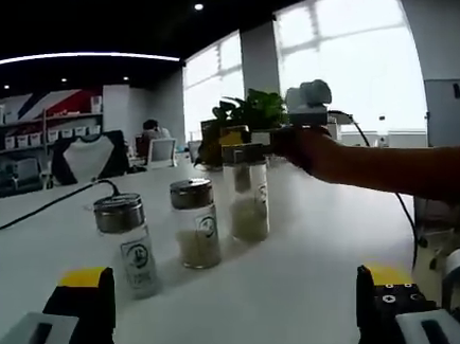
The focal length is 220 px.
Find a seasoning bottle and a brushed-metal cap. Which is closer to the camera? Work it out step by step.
Seasoning bottle: at (193, 204), depth ≈ 20.7 cm
Brushed-metal cap: at (120, 213), depth ≈ 15.2 cm
Compare the depths: 15.2 < 20.7
Closer to the camera: brushed-metal cap
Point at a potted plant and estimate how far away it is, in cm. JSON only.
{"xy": [262, 112], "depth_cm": 92.8}
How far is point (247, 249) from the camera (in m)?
0.254
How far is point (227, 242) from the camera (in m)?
0.274
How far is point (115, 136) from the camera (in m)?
1.100
